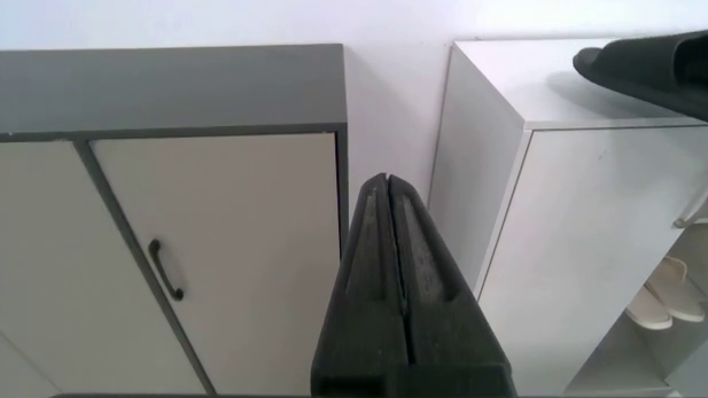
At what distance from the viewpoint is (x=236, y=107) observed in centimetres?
39.0

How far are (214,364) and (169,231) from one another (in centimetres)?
29.7

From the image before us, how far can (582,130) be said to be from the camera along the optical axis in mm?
372

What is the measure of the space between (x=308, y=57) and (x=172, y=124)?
0.225 meters

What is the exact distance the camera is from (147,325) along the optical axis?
54.3 cm

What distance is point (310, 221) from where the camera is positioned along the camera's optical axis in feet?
1.406

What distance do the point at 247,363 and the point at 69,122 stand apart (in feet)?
1.420

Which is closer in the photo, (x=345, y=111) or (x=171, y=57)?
(x=345, y=111)

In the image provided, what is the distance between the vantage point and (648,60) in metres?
0.321

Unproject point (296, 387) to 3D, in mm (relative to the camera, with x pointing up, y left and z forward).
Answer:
(-336, 103, 675)

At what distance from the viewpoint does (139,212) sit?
415mm

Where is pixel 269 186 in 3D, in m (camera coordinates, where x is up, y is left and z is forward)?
(0.013, 0.088, 0.397)

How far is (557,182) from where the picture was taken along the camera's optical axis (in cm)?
41.2

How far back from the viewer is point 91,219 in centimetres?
41.9

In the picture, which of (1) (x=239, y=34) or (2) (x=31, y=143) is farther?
(1) (x=239, y=34)

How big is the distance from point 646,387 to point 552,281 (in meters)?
0.494

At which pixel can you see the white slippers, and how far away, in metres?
(661, 296), 0.674 metres

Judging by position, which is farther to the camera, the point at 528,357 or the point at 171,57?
the point at 528,357
